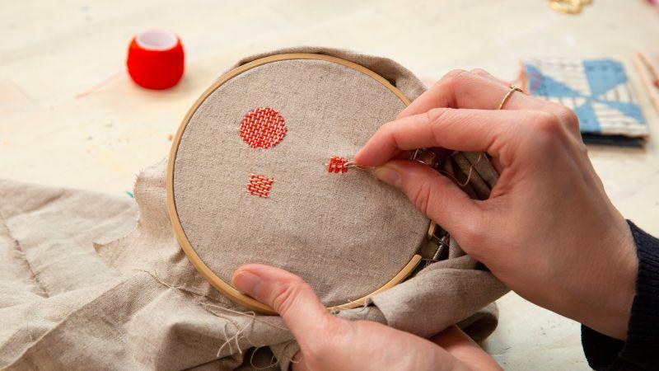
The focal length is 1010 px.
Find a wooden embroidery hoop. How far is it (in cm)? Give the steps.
Pixel: (173, 206)
Edges: (237, 302), (292, 53)
Apparent size = sqrt((292 - 237)^2 + (302 - 53)^2) = 255 px
Actual size: about 15.5 cm
Depth = focal length * actual size / apparent size = 1010 * 15.5 / 255 = 61.4 cm
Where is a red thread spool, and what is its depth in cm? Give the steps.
Pixel: (156, 59)
Edges: (154, 30), (157, 88)
Apparent size = sqrt((157 - 154)^2 + (88 - 30)^2) = 58 px
Actual size: about 5.1 cm
Depth = focal length * actual size / apparent size = 1010 * 5.1 / 58 = 88.8 cm
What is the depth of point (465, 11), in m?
1.068
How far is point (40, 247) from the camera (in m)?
0.715
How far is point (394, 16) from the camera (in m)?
1.041
